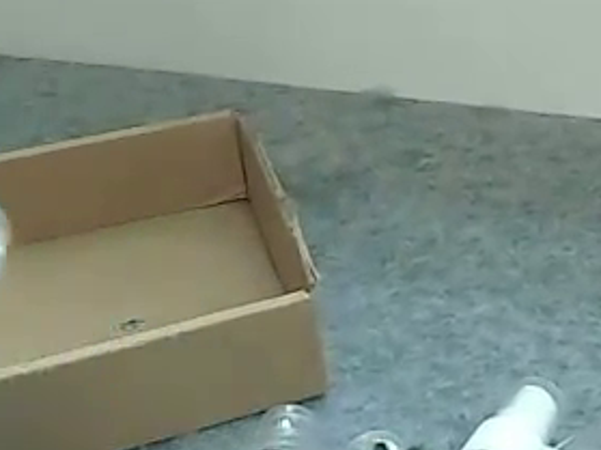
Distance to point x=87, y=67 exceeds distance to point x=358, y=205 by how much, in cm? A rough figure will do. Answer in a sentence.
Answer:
How much farther point x=87, y=67 is than point x=358, y=205 from the camera: 19 cm.
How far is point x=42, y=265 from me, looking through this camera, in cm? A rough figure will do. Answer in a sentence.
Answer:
The depth of point x=42, y=265 is 42 cm.
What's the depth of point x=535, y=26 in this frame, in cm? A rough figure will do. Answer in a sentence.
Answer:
The estimated depth of point x=535, y=26 from the camera is 46 cm.
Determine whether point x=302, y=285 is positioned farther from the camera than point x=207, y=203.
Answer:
no
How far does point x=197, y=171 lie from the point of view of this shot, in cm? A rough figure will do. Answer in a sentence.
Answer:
The z-distance from the camera to point x=197, y=171 is 44 cm.
